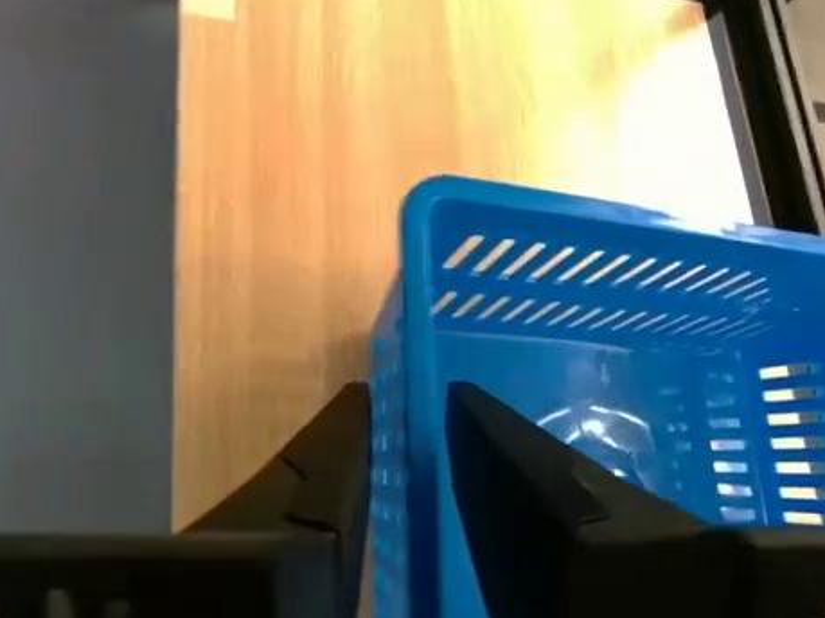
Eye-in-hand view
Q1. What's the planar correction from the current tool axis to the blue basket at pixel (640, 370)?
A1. Right: 2.9 in and down: 0.9 in

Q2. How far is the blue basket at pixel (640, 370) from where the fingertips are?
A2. About 4.0 in

